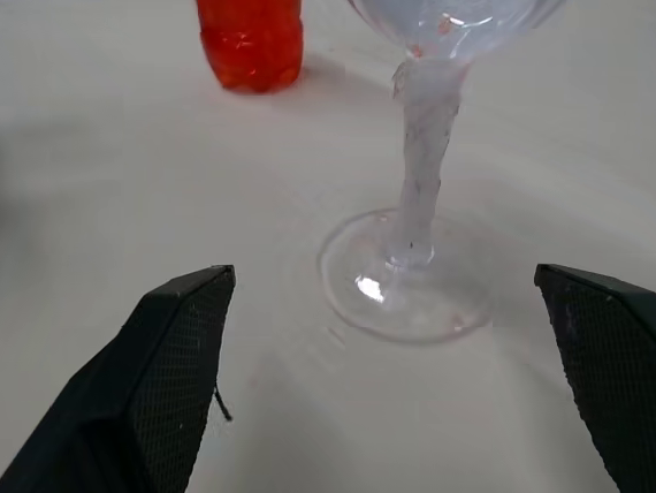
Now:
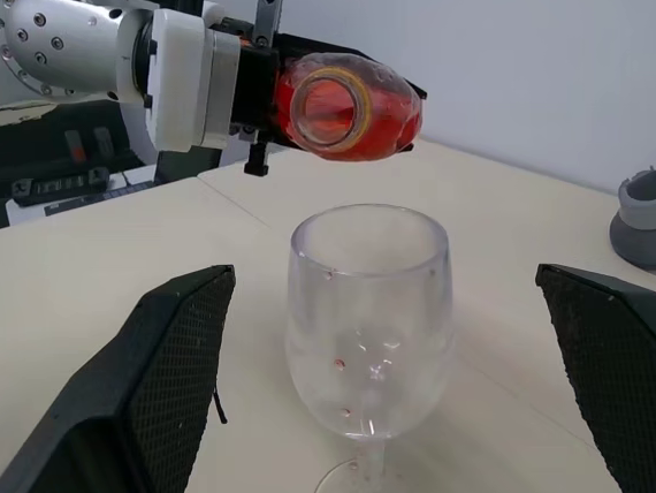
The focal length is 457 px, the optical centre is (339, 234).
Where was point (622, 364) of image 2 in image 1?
on the gripper
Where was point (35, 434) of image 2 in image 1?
on the gripper
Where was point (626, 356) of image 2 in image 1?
on the gripper
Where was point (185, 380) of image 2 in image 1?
on the gripper
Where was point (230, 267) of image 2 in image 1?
on the gripper
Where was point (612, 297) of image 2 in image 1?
on the gripper
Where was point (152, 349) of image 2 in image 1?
on the gripper
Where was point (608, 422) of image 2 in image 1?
on the gripper
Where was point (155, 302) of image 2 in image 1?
on the gripper
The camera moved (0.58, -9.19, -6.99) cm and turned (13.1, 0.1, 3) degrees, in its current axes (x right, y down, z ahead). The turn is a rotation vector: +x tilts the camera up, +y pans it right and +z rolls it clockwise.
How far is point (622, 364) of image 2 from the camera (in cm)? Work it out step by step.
Match in image 1: it moves with the camera, so can't triangulate
Depth ≈ 7.3 cm
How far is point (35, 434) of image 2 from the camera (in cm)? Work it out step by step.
Match in image 1: it moves with the camera, so can't triangulate
Depth ≈ 5.6 cm
